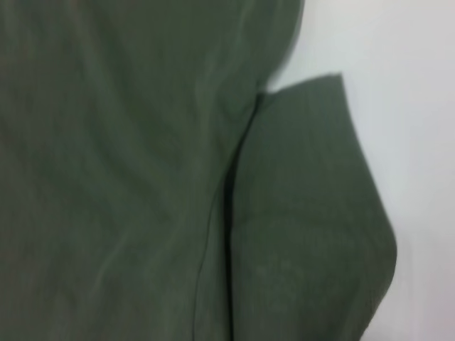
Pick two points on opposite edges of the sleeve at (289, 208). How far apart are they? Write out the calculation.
Actual size ≈ 7.7 cm
Edges: (232, 208), (382, 208)
Size in pixels = 382 − 232 = 150 px
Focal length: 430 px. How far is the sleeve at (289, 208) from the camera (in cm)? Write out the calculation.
Distance from the camera = focal length × actual size / size in pixels = 430 × 7.7 / 150 = 22.1 cm
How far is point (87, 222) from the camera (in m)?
0.258
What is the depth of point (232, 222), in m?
0.233
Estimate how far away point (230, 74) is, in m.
0.261
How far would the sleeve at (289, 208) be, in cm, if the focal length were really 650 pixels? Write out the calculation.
Distance from the camera = focal length × actual size / size in pixels = 650 × 7.7 / 150 = 33.4 cm
